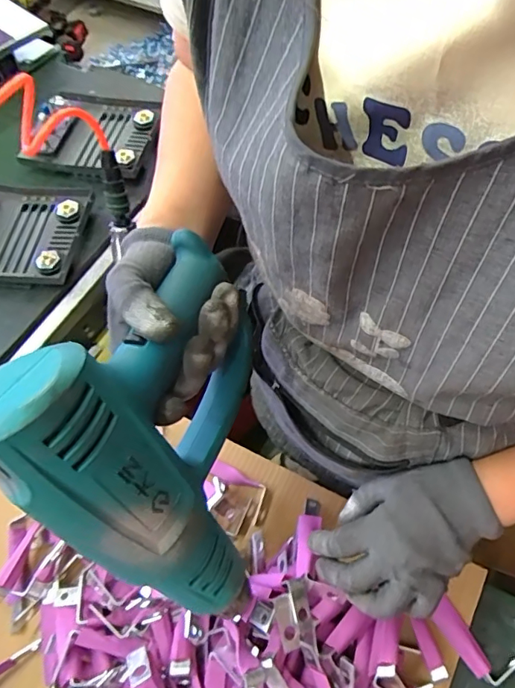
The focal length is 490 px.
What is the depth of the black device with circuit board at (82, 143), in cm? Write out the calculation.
Edges: (18, 154), (145, 168)
Real size ~ 19.5 cm
Apparent size = sqrt((145 - 18)**2 + (168 - 154)**2) = 128 px
Depth = focal length * real size / apparent size = 490 * 19.5 / 128 = 74.6 cm
